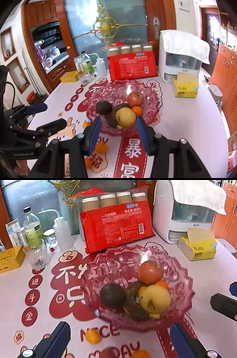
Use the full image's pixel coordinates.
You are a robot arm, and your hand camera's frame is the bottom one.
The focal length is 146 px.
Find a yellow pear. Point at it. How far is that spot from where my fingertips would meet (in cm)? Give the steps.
Where the fingertips would meet: at (118, 323), depth ≈ 13.1 cm
Yellow pear: at (154, 299), depth ≈ 29.8 cm
Ahead = object depth - fingertip depth = 29.8 - 13.1 = 16.7 cm
Right of the fingertips ≈ 7.6 cm
Down from the fingertips ≈ -0.6 cm
Straight-line distance = √(ahead² + right² + down²) = √(16.7² + 7.6² + (-0.6)²) = 18.4 cm
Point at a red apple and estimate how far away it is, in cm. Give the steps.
Position in the image: (150, 272)
Edge pixels: (140, 266), (160, 280)
Size in the image = √((160 - 140)² + (280 - 266)²) = 24 px
Physical size ≈ 6.6 cm
Distance = focal length · physical size / size in the image = 146 · 6.6 / 24 = 40.1 cm
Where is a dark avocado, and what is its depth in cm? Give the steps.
Position in the image: (112, 295)
Edge pixels: (99, 292), (125, 299)
Size in the image = √((125 - 99)² + (299 - 292)²) = 27 px
Physical size ≈ 6.1 cm
Distance = focal length · physical size / size in the image = 146 · 6.1 / 27 = 33.0 cm
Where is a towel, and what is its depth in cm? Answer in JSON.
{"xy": [197, 190], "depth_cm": 38.4}
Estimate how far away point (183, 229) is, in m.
0.495
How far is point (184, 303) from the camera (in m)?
0.306
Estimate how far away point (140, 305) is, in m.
0.324
